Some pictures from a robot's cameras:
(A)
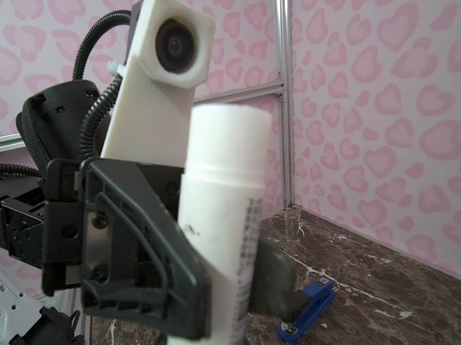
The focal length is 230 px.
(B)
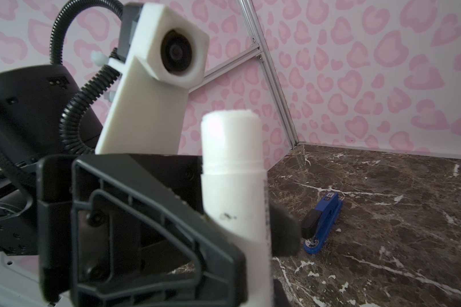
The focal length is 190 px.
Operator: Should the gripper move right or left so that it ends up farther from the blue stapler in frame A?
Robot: left
